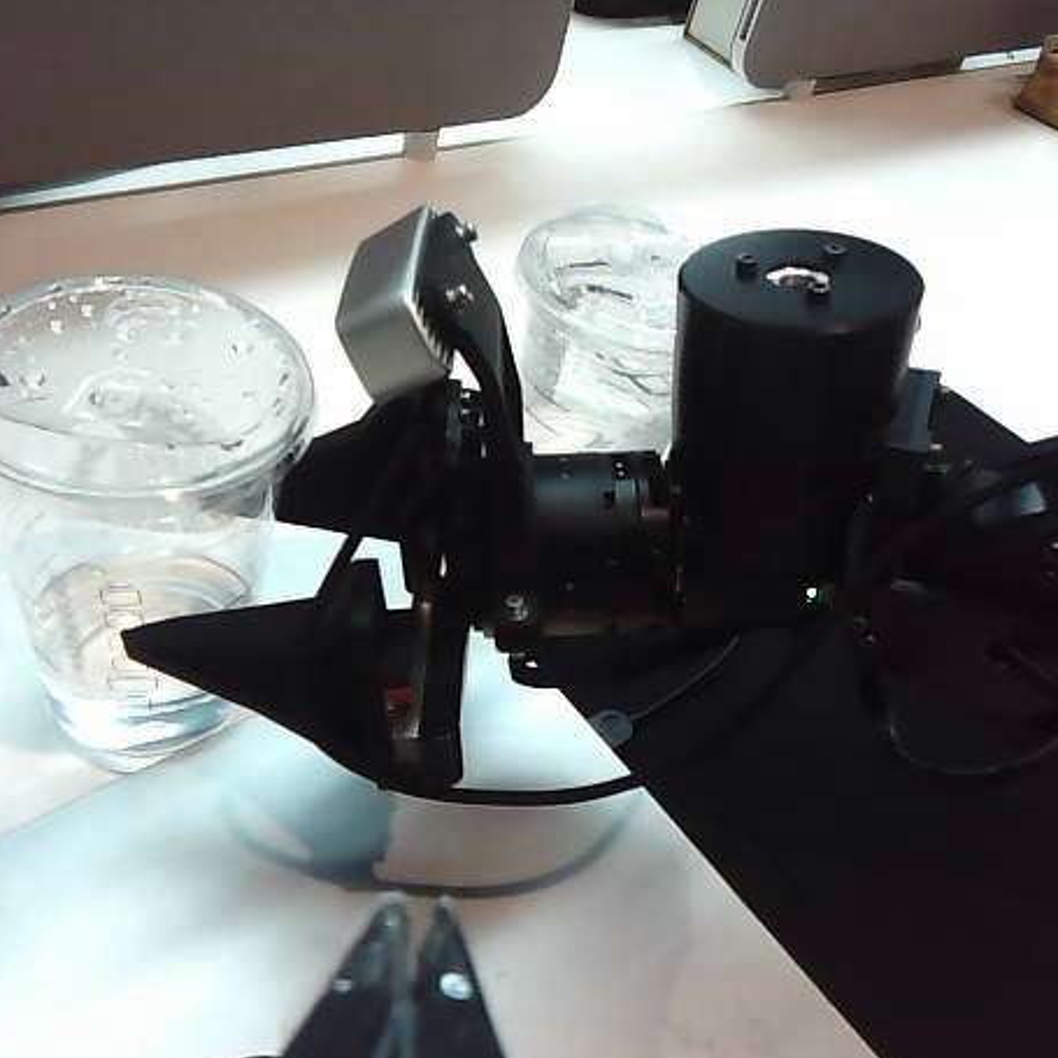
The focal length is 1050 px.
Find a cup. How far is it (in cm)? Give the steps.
Location: (124, 412)
Edges: (5, 559), (305, 437)
Size in the image = √((305 - 5)² + (559 - 437)²) = 324 px
Physical size ≈ 8.6 cm
Depth = focal length · physical size / size in the image = 1050 · 8.6 / 324 = 27.9 cm
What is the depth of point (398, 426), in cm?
27.8
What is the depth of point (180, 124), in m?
0.591
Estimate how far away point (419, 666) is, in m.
0.276
